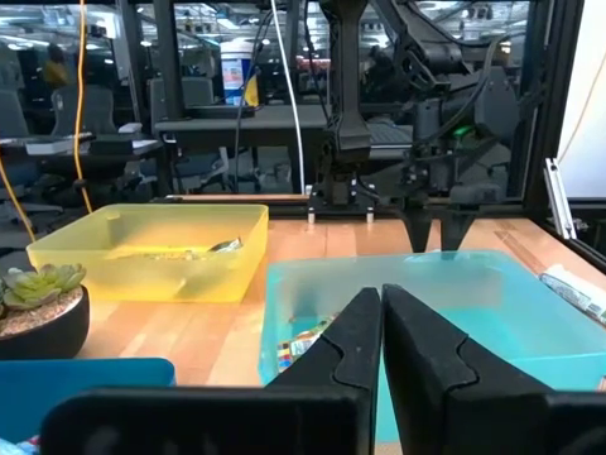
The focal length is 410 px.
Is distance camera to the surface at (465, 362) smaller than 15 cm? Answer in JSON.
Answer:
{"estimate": true}
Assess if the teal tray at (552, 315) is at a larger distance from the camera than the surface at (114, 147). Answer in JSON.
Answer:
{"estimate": false}
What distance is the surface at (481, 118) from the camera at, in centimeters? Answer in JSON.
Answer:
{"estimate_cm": 42.9}
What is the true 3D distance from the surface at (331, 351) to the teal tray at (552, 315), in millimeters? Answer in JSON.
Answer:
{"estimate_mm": 349}
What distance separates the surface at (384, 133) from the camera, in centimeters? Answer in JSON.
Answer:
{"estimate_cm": 123.7}
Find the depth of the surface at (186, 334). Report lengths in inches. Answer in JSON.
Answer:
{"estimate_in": 17.1}
